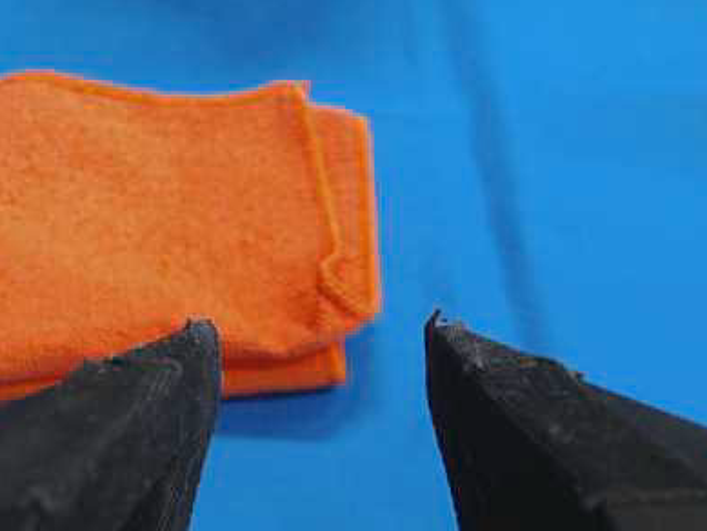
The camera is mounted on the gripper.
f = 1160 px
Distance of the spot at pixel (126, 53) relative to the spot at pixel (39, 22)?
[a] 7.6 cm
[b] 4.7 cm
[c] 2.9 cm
[b] 4.7 cm
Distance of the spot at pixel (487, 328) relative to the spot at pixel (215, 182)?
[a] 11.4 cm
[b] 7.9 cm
[a] 11.4 cm
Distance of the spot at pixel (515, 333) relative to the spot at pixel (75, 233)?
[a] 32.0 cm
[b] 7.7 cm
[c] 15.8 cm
[c] 15.8 cm
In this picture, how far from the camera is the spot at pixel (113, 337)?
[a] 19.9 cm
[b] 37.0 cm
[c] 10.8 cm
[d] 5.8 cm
[b] 37.0 cm
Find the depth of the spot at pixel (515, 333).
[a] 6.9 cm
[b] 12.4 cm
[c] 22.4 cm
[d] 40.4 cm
[d] 40.4 cm
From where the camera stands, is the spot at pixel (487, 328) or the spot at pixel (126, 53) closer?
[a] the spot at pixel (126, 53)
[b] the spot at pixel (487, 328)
[b] the spot at pixel (487, 328)
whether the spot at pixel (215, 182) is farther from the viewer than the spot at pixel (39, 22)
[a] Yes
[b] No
[b] No
